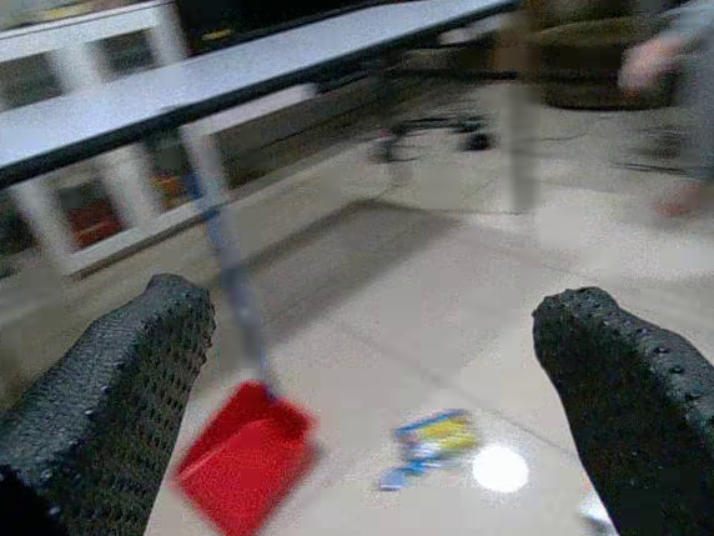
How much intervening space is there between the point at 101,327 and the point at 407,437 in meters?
1.015

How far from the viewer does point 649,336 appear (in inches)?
2.85

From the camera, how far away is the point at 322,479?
972 millimetres

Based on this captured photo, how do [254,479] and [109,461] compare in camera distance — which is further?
[254,479]

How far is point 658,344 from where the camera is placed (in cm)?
7.1

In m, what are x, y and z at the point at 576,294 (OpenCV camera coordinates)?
(0.042, 0.005, 0.098)

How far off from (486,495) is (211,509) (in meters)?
0.510

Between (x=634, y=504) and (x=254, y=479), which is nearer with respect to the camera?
(x=634, y=504)

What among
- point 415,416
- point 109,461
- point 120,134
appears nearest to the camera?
point 109,461

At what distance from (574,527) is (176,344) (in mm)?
932

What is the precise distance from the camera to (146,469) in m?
0.069

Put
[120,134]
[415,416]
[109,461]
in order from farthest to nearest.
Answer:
[415,416], [120,134], [109,461]

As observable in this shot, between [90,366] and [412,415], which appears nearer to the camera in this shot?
[90,366]

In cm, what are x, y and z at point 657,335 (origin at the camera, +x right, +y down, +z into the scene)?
(4.4, 1.0, 7.5)

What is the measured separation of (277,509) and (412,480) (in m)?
0.255

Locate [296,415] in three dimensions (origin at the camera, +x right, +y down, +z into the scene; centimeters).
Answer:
(-12.1, 29.3, 99.7)

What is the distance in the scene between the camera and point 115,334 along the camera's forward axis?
6.9cm

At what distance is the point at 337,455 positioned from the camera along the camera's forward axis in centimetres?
101.5

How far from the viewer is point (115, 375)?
6.2 cm

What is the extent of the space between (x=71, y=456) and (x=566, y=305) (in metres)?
0.080

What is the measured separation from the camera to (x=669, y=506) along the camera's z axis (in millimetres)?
73

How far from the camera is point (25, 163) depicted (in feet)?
2.286

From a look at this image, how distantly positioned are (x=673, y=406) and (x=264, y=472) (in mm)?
1035
